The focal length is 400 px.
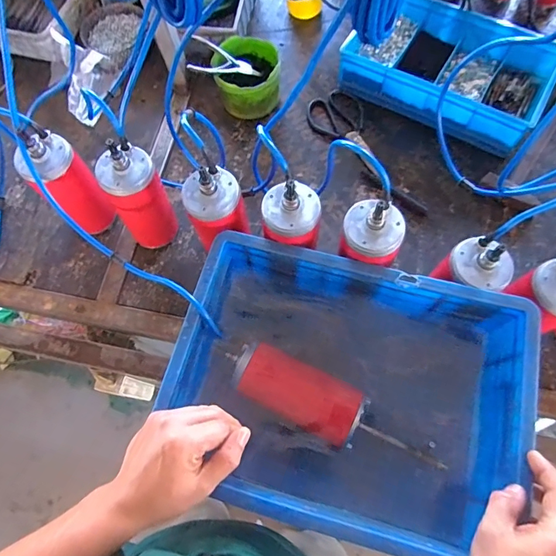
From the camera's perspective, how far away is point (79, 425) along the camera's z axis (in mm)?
1320

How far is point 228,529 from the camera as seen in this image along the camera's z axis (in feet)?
1.457

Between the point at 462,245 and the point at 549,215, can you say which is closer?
the point at 462,245

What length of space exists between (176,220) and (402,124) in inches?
17.45

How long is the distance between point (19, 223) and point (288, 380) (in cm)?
53.6

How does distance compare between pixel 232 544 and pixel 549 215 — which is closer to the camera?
pixel 232 544

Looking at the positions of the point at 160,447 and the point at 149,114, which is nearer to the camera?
the point at 160,447

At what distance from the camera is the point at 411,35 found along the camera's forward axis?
0.731 meters

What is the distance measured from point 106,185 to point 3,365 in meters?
1.188

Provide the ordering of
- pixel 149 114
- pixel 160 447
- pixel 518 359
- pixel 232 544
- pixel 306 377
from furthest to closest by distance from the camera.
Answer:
pixel 149 114, pixel 306 377, pixel 518 359, pixel 232 544, pixel 160 447

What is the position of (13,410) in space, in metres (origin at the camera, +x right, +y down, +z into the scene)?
(-0.893, 0.448, 1.358)

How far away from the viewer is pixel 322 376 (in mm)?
534

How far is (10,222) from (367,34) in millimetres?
647

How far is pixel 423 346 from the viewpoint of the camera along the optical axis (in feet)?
1.764

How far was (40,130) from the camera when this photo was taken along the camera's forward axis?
20.70 inches

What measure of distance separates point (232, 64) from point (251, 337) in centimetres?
47.8

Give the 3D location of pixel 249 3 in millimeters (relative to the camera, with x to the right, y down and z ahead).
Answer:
(-60, -568, 831)

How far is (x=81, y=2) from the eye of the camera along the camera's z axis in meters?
0.802

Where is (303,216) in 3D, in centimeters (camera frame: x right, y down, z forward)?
(3.1, -7.5, 49.2)

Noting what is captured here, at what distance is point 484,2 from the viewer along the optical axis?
2.746 feet

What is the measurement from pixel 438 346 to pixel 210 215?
0.347 metres

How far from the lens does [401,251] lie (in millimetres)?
662

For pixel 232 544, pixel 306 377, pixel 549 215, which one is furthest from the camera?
pixel 549 215
